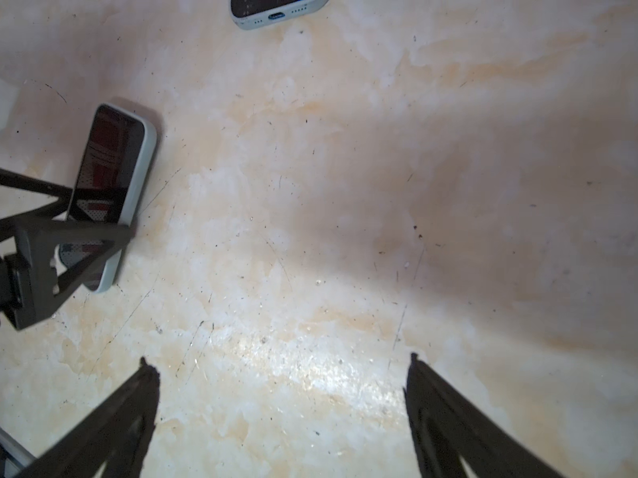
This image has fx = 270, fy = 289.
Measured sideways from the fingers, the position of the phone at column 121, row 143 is 13.2 cm left.
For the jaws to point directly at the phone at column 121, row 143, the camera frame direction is up.
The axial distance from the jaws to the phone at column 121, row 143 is 17.3 cm.
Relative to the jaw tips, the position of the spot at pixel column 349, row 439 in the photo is lower.
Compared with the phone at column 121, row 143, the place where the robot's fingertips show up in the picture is lower.
